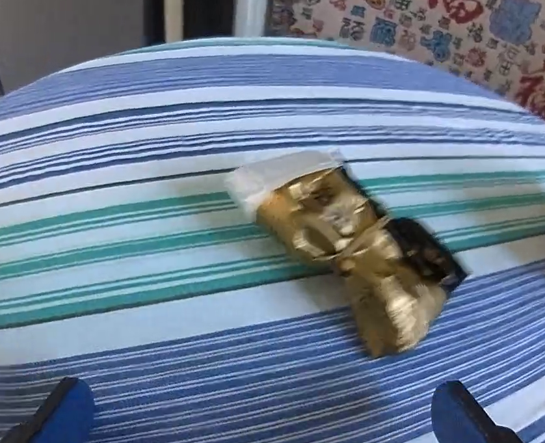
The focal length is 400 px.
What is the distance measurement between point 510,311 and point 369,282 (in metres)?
0.089

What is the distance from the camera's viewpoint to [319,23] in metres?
0.687

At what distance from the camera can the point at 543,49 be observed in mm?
572

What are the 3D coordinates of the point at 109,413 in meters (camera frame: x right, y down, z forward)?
(-0.056, 0.064, 0.118)

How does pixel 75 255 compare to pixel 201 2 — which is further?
pixel 201 2

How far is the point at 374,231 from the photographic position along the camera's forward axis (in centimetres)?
15.5

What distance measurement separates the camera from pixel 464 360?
0.495ft

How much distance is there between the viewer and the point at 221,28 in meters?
0.694

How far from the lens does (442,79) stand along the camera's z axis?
0.326 meters

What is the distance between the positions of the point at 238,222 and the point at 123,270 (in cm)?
5.5

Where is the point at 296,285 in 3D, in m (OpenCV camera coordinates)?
(0.010, 0.026, 0.164)

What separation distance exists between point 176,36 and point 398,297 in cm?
75.6

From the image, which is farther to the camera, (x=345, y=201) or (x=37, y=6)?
(x=37, y=6)

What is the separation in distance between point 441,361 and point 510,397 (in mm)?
39

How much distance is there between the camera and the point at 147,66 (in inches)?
10.86

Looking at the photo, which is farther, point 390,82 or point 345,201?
point 390,82

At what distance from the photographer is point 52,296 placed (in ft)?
0.471

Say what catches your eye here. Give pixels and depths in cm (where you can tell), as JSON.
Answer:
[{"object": "striped round table", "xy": [136, 346]}, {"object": "crumpled gold wrapper", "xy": [344, 255], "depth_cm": 15.1}]
